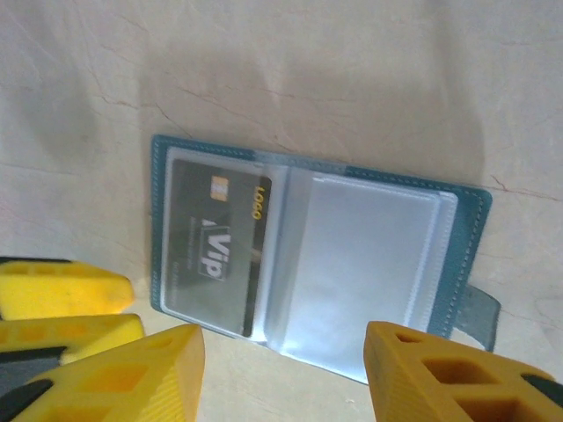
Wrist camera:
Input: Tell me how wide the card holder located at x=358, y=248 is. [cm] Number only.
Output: 9.7
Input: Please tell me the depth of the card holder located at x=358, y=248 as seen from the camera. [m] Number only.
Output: 0.149
